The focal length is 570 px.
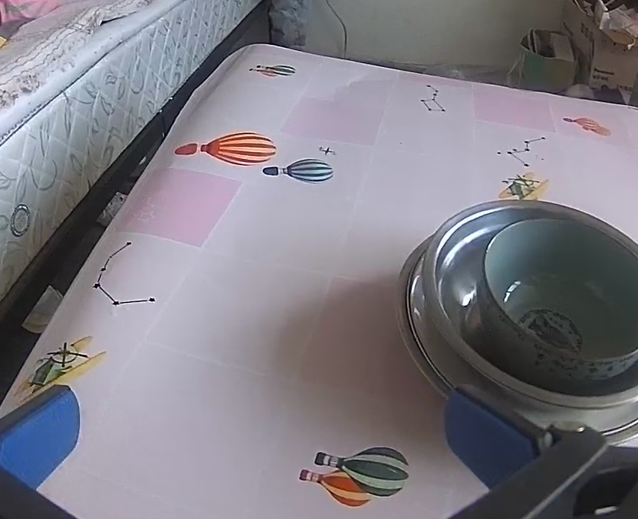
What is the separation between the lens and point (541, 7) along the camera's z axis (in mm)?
1766

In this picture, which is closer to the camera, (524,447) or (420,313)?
(524,447)

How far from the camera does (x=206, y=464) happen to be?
0.292 meters

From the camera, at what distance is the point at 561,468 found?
80 millimetres

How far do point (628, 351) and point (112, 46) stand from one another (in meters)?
0.849

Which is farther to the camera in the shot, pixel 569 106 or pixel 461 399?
pixel 569 106

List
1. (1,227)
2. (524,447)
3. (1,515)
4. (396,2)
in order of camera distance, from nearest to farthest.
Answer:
(1,515) → (524,447) → (1,227) → (396,2)

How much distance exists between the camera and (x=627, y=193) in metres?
0.515

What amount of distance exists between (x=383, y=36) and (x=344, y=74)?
1.383 m

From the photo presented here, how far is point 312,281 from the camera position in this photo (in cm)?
40.9

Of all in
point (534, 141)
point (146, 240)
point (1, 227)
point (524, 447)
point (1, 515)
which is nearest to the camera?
point (1, 515)

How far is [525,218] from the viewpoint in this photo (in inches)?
14.17

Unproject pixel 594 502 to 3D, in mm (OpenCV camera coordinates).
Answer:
(48, 41, 83)

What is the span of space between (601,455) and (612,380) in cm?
22.4

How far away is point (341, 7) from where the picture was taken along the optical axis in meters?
1.904

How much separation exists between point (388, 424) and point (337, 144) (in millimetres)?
326

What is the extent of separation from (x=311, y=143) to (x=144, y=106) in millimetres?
584

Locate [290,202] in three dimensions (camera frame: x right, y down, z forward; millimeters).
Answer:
(-24, -48, 483)

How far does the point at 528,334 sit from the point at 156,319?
0.780 ft

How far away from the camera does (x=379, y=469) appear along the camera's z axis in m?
0.294

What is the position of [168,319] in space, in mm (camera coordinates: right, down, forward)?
(-101, 41, 371)

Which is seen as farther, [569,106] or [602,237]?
[569,106]

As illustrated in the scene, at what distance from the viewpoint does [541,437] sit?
10.0 cm
